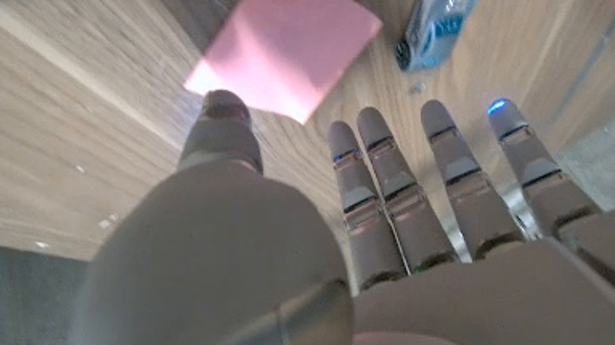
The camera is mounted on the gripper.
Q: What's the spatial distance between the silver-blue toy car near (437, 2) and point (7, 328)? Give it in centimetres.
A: 110.0 cm
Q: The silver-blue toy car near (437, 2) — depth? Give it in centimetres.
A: 17.6 cm
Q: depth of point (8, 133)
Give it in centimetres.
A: 16.9 cm
